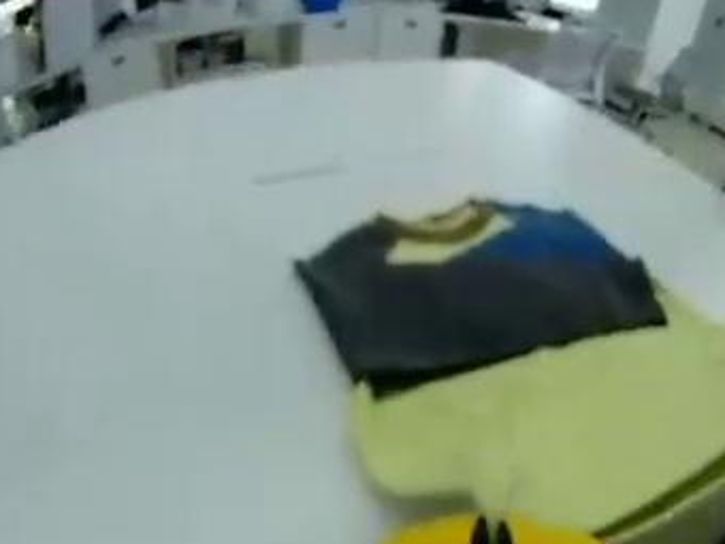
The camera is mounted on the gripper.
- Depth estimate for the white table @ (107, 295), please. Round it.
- 39 cm.
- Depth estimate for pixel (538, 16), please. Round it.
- 321 cm.
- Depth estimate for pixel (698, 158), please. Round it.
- 273 cm.
